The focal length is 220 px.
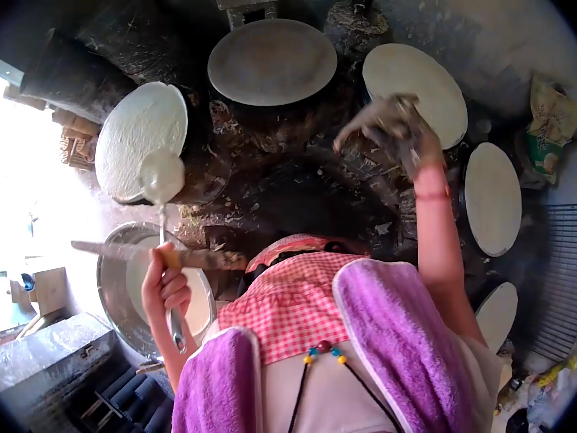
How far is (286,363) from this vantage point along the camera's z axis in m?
0.188

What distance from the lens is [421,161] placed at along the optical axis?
30.5 centimetres

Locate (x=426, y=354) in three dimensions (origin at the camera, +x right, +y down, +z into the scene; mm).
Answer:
(121, 121, 138)

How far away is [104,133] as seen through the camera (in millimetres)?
518

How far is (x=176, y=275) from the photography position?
0.960ft

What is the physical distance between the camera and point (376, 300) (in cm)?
21.8

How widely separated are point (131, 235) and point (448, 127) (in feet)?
3.679

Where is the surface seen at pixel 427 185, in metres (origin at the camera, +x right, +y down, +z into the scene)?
(0.227, -0.051, 0.308)

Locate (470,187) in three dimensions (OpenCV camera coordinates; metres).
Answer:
(0.549, -0.086, 0.497)

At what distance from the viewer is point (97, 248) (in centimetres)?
29.7

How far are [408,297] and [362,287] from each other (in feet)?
0.189

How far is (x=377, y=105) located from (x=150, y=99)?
0.627 m

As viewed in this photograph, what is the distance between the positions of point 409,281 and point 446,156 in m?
0.646

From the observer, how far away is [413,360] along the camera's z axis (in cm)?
14.6

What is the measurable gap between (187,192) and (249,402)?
28.18 inches

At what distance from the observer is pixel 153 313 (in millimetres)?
268

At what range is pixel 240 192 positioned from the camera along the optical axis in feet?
4.441
